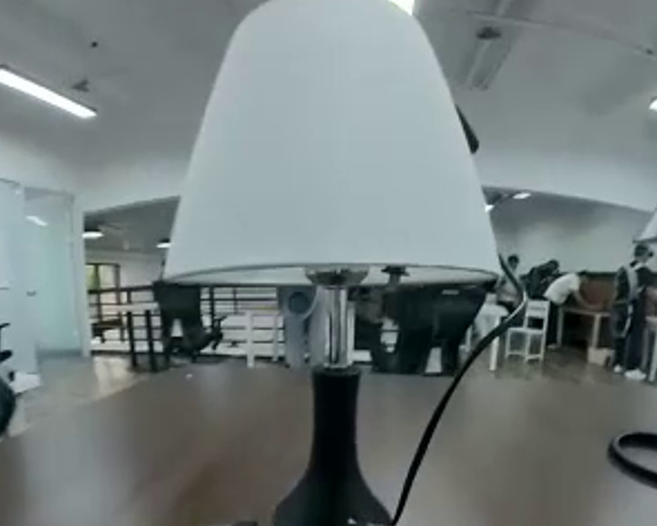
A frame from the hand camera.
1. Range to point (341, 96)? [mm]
162mm
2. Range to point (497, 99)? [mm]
3707mm
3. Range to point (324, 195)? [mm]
142mm
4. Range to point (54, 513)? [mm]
183mm
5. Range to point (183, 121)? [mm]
3924mm
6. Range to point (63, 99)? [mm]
2682mm
